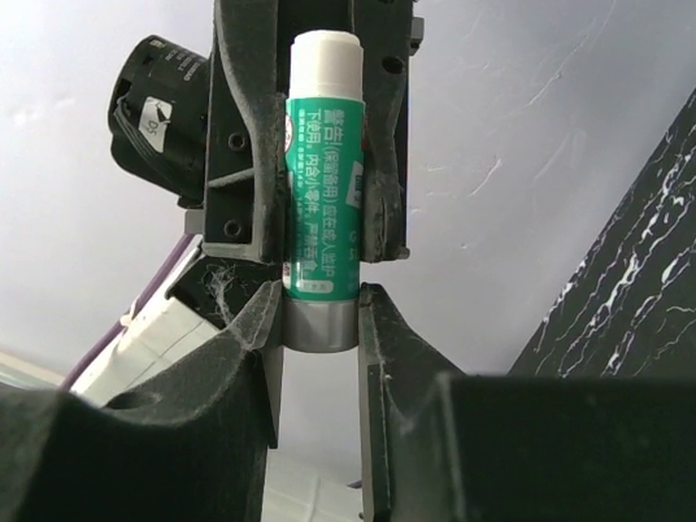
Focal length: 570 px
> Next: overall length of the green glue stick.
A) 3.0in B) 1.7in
A
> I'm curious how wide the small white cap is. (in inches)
0.7in
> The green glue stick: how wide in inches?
0.7in
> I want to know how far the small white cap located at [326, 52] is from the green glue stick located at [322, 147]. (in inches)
0.9in
